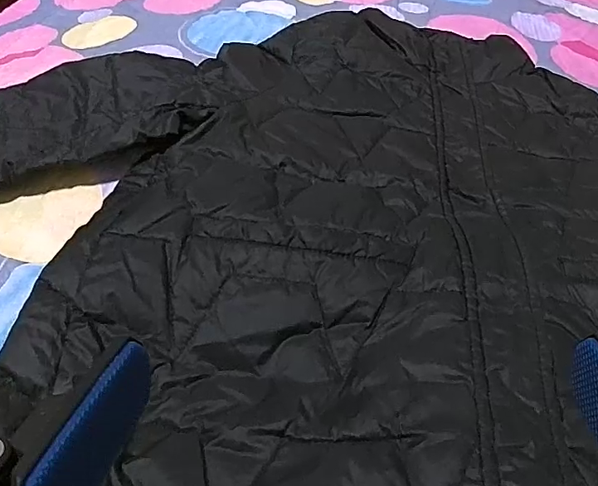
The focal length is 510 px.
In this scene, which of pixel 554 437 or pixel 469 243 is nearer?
pixel 554 437

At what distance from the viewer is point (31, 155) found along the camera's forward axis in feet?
1.21

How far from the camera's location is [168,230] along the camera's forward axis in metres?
0.31

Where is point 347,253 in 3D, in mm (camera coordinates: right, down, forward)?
(30, 6, 314)

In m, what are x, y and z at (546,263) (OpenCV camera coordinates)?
(0.165, 0.016, 0.317)

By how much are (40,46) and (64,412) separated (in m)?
0.61

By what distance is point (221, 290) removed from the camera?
0.29 metres

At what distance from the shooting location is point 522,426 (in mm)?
229

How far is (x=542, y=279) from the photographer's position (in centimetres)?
30.5

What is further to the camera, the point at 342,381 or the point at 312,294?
the point at 312,294

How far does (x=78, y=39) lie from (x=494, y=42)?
50.9 cm

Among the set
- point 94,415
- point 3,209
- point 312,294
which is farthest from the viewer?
point 3,209

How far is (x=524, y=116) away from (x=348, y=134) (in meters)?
0.17

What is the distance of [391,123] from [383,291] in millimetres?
176

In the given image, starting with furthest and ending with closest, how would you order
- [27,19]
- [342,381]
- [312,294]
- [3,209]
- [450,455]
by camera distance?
1. [27,19]
2. [3,209]
3. [312,294]
4. [342,381]
5. [450,455]

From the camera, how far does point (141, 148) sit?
1.345 feet

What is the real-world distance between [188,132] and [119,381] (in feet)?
1.05

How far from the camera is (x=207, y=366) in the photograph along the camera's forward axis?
25.8 centimetres

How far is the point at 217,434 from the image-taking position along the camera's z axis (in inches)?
9.20

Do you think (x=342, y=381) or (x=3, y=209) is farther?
(x=3, y=209)

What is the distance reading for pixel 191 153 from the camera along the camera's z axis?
37.3cm

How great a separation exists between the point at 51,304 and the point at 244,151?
180 millimetres

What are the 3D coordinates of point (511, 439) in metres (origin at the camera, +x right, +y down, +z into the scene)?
(0.101, 0.099, 0.224)
